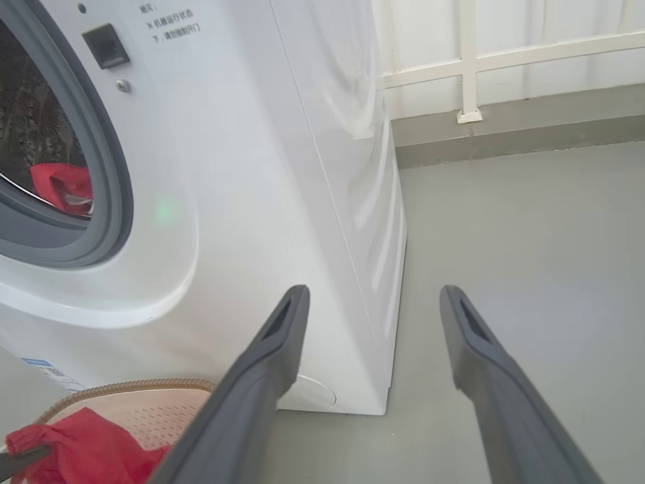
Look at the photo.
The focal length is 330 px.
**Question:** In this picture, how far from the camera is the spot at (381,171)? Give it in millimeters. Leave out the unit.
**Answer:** 440

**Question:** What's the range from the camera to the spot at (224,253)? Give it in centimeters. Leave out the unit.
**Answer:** 26.0

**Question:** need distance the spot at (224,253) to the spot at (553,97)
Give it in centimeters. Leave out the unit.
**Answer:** 97.7

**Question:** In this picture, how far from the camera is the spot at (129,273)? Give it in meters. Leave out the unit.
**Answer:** 0.343

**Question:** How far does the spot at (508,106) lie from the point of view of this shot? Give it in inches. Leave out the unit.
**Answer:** 33.2

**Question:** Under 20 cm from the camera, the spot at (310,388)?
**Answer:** No.

